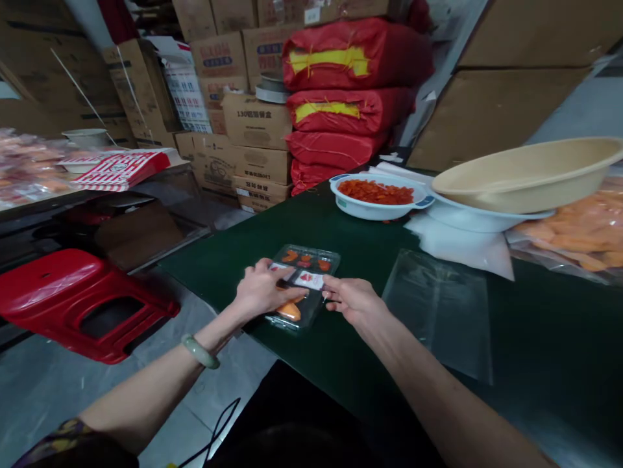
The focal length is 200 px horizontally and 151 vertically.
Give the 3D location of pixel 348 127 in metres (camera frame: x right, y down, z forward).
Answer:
(0.173, -0.680, 1.006)

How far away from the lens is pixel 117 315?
0.968m

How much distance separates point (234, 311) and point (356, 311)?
0.156 metres

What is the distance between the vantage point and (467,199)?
1.731ft

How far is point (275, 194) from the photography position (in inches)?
58.38

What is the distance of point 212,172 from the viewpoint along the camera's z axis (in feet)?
5.521

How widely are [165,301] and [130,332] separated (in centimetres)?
19.3

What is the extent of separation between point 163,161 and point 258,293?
1012 mm

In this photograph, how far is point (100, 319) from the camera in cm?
90.1

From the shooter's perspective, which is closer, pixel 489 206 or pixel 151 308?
pixel 489 206

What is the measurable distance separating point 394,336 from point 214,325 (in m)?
0.211

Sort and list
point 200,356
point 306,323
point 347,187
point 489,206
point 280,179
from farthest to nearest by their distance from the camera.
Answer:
point 280,179 → point 347,187 → point 489,206 → point 306,323 → point 200,356

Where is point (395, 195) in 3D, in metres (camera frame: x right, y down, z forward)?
(0.247, -0.153, 0.648)

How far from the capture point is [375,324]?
24.5cm

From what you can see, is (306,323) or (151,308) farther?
(151,308)

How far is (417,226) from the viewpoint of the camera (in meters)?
0.580

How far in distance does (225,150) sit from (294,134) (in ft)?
2.201

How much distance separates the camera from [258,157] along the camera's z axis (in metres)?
1.348

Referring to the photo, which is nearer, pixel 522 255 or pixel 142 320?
pixel 522 255

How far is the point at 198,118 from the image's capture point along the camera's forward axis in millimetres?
1600

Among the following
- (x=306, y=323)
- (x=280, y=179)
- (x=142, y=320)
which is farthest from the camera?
(x=280, y=179)

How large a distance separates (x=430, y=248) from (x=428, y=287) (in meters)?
0.136

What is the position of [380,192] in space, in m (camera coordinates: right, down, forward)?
(0.205, -0.169, 0.654)
